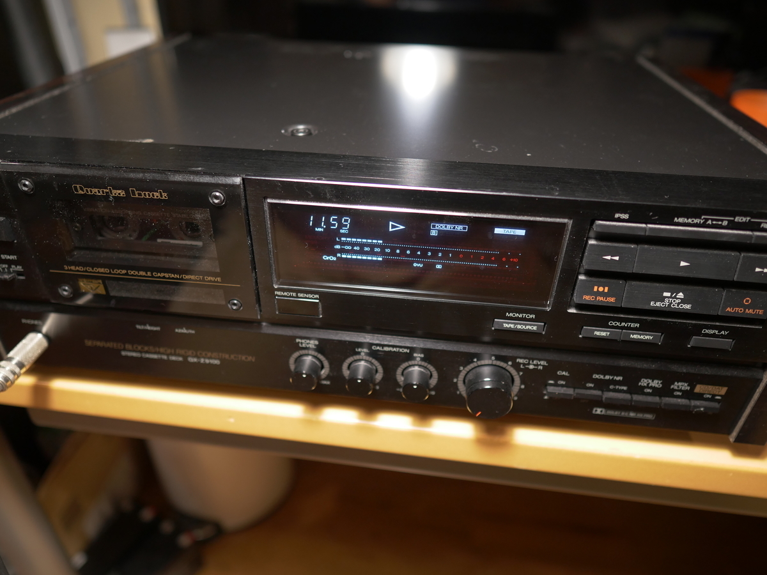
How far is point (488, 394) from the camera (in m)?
0.284
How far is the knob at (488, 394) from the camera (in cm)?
29.2
